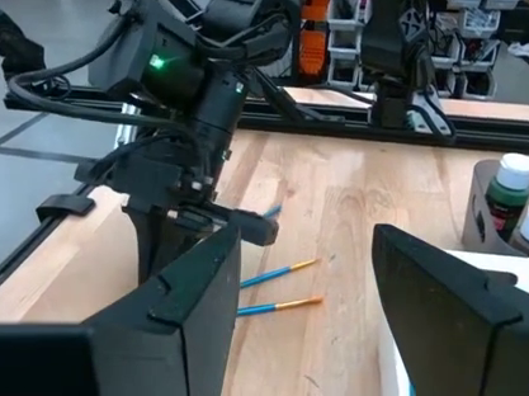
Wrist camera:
Q: The gripper tips — how far from the bottle at (510,185)? Use metres.
A: roughly 0.318 m
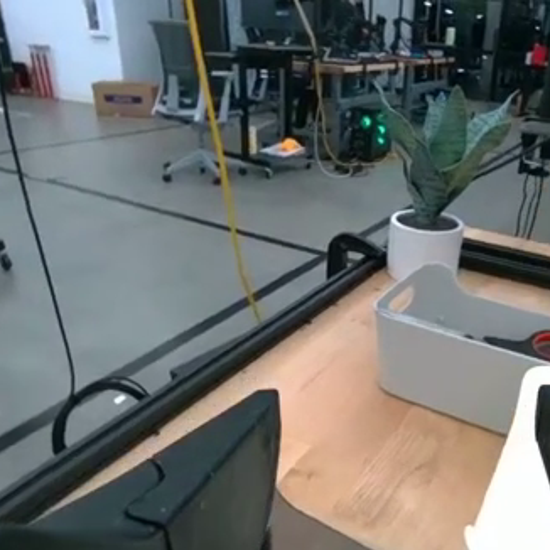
Q: The gripper tips — how far from the black table frame rail at (39,490)? Use metres.
A: roughly 0.347 m
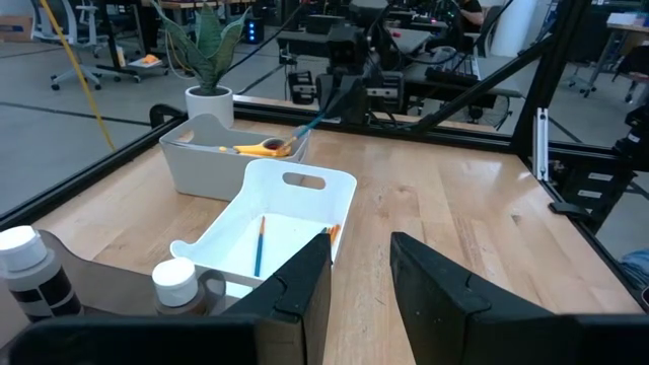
Q: The gripper tips — how far from the bottle at (32,273)? Use metres.
A: roughly 0.274 m
